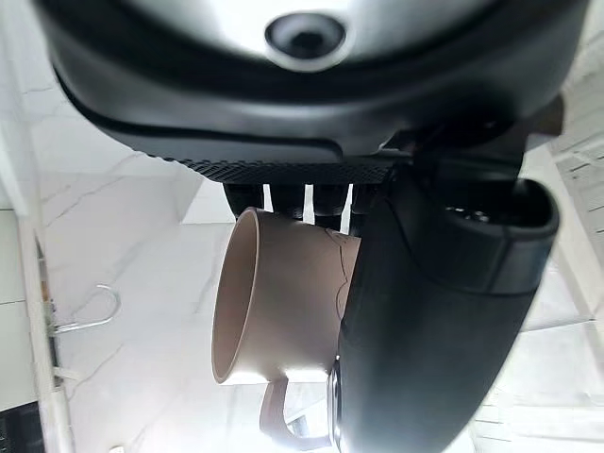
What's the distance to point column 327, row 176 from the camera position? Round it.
10 cm

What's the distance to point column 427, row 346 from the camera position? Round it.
7 cm

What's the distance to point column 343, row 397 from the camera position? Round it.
9 cm

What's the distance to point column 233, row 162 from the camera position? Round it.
8 cm

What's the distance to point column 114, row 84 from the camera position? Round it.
4 cm

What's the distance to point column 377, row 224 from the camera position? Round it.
7 cm

